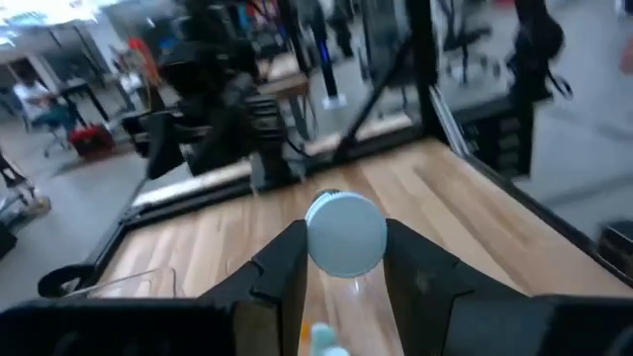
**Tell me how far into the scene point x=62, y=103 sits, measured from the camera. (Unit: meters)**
4.28 m

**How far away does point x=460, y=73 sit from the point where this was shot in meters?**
3.20 m

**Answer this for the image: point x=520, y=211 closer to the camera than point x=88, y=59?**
yep

